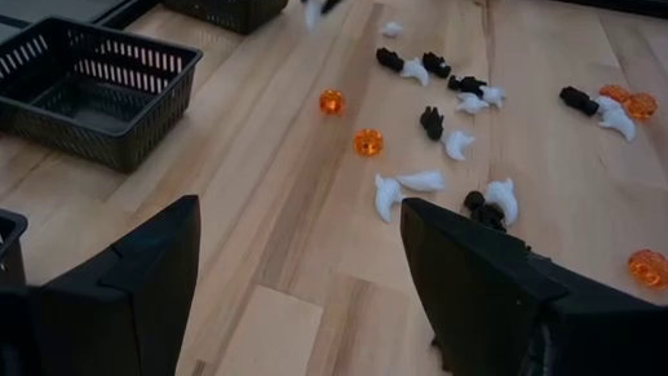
[request] To reach the orange trinket near (654, 271), how far do I go left or right, up or down, forward or back? Reply in plain English.
[reply] That's 221 mm to the right, 106 mm down and 120 mm forward.
[request] How far does the hand need to go straight ahead to be even with the black slotted bin near (79, 85)? Reply in plain English.
[reply] Something like 278 mm.
[request] What's the sideways correction so the jaws line up with the black slotted bin near (79, 85)? Reply in plain English.
[reply] For the black slotted bin near (79, 85): 195 mm to the left.
